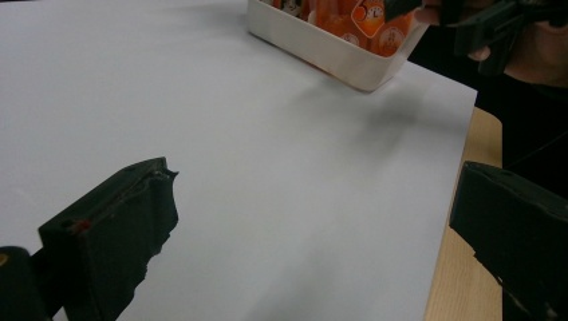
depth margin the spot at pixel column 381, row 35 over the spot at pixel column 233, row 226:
15.7 centimetres.
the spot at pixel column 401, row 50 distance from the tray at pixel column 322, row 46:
9.4 centimetres.
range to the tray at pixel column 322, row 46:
36.3 centimetres.
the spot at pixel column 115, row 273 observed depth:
6.5 centimetres.
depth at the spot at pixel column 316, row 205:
21.3 centimetres.
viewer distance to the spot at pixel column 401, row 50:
34.0 centimetres.
